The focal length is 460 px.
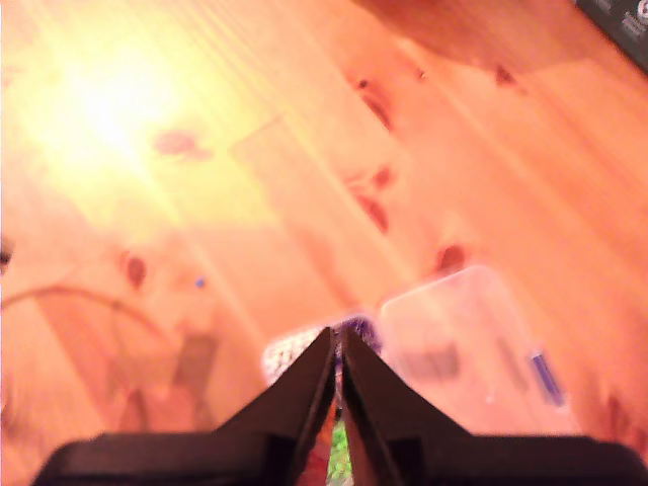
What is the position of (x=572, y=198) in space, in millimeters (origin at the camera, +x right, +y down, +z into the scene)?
(152, -29, 290)

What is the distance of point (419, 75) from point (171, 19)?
0.174m

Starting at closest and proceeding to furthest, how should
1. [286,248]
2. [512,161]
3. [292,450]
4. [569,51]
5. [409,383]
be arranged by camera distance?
[292,450], [409,383], [286,248], [512,161], [569,51]

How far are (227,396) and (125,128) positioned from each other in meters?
0.179

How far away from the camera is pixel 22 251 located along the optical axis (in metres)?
0.270

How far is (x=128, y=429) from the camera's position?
24.5 cm

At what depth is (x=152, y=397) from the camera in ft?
0.818

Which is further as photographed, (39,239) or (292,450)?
(39,239)

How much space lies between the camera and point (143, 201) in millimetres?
281

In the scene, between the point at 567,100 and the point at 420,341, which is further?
the point at 567,100

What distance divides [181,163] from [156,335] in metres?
0.106

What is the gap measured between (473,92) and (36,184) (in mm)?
284

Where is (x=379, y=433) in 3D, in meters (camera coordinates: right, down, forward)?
(0.008, 0.033, 0.079)

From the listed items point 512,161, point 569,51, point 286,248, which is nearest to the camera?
point 286,248

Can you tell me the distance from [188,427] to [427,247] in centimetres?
16.8

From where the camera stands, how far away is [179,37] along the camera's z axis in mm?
313

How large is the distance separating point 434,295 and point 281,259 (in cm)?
9.3

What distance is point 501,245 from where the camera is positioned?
28.0cm

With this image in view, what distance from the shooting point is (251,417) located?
8.4 cm

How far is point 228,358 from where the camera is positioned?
0.841 ft

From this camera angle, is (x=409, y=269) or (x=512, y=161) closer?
(x=409, y=269)

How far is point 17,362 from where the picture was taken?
0.828 feet

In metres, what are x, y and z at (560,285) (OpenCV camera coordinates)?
(0.136, 0.024, 0.274)
